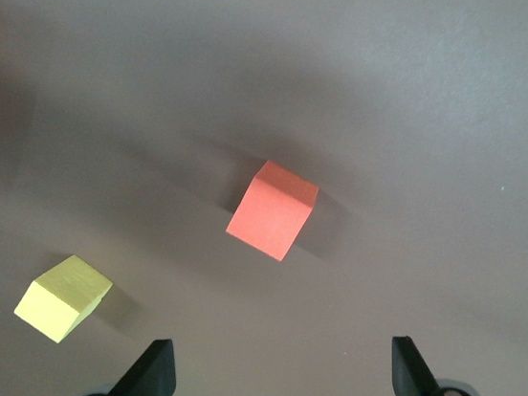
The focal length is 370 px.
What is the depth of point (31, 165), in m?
0.41
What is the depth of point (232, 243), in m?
0.41
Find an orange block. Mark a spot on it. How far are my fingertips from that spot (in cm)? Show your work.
Where the fingertips would meet: pixel (283, 342), depth ≈ 16.4 cm
Orange block: pixel (277, 205), depth ≈ 32.4 cm
Forward = object depth − fingertip depth = 32.4 − 16.4 = 16.0 cm
Right of the fingertips ≈ -1.6 cm
Down from the fingertips ≈ -6.2 cm
Total distance = √(forward² + right² + down²) = √(16.0² + (-1.6)² + (-6.2)²) = 17.2 cm
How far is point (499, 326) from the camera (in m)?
0.40
